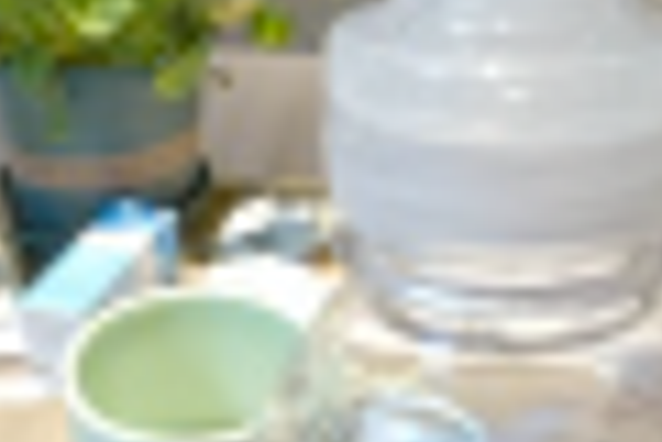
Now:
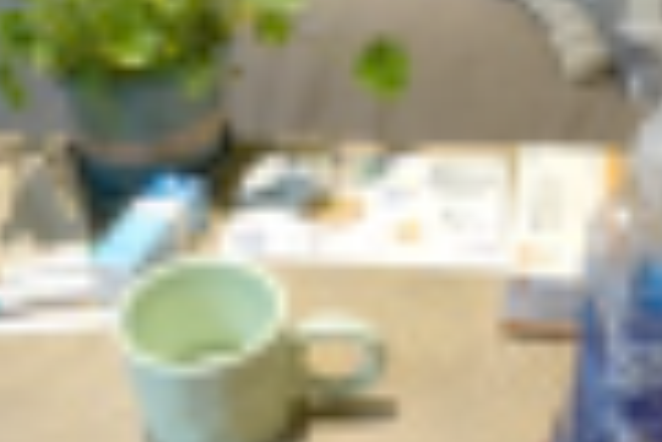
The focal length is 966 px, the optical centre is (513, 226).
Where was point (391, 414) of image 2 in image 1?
out of view
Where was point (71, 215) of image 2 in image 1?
out of view
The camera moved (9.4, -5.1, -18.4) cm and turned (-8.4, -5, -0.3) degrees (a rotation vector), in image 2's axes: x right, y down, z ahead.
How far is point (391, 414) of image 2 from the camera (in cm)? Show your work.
Same point in image 1: out of view, so can't triangulate
Depth by eye ≈ 57.8 cm
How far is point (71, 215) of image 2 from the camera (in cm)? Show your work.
Same point in image 1: out of view, so can't triangulate
Depth by eye ≈ 69.9 cm
